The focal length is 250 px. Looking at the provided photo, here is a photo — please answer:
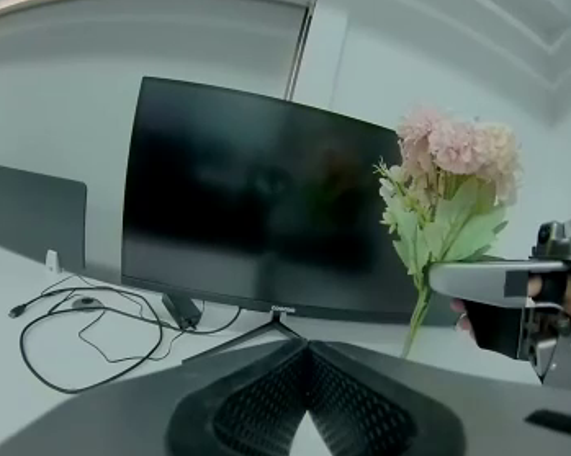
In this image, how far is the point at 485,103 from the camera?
0.583 m

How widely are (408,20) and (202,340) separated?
97.8cm

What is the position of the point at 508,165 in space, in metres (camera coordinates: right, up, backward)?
(0.157, 0.044, -0.134)

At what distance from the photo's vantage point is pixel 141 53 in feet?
2.241

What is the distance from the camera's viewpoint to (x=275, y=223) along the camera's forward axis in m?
0.395

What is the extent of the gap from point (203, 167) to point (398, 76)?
1.882 ft

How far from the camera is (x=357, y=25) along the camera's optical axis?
53.9cm

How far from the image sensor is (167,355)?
393 mm

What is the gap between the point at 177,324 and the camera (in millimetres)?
479

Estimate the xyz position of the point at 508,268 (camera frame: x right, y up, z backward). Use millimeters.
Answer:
(152, -29, -131)

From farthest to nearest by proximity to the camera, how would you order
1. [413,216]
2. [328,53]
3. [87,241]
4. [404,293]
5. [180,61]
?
[87,241] → [180,61] → [328,53] → [404,293] → [413,216]

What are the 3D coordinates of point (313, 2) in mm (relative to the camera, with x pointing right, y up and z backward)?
(79, 752, -643)

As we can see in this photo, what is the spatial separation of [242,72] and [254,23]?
190 mm

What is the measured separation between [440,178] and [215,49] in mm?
837

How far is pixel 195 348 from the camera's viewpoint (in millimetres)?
428

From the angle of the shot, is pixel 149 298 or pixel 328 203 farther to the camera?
pixel 149 298

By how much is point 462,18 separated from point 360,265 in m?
0.868

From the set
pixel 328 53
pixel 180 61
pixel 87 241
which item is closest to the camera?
pixel 328 53

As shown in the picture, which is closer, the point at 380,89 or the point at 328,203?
the point at 328,203

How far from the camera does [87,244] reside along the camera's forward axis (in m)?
0.789

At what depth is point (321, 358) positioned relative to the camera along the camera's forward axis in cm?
9.4

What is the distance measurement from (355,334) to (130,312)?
0.517 m

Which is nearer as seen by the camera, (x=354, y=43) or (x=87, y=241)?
(x=354, y=43)
